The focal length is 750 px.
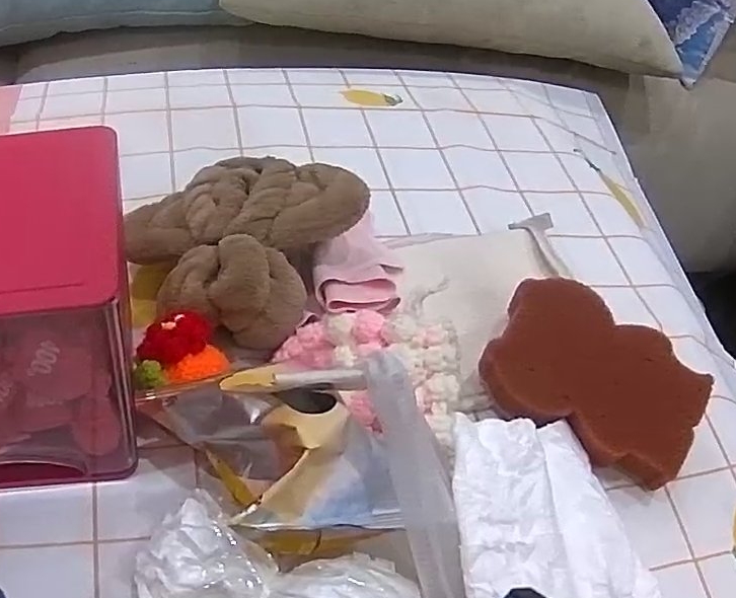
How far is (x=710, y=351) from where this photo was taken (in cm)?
50.3

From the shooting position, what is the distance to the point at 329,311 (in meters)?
0.393

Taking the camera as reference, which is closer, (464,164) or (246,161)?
(246,161)

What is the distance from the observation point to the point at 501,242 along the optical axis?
489 millimetres

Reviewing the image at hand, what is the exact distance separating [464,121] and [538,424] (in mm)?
323

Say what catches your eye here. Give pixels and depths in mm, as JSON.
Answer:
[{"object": "brown sponge", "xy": [592, 378], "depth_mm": 391}, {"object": "white tissue", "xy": [552, 529], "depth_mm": 315}]

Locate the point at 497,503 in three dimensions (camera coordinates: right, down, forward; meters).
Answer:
(0.055, 0.083, 0.305)

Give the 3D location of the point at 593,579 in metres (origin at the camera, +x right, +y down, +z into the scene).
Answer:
(0.105, 0.122, 0.316)

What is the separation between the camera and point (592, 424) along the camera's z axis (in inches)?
15.05

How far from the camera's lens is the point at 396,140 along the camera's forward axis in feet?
1.942

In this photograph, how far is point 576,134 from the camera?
26.64 inches

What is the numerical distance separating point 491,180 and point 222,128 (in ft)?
0.681

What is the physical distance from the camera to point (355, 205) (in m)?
0.421

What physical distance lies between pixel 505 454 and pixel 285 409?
9.9cm

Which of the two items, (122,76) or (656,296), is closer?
(656,296)

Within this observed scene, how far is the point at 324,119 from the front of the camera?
0.598 metres

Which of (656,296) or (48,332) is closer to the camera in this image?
(48,332)

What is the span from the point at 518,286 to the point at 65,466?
10.08 inches
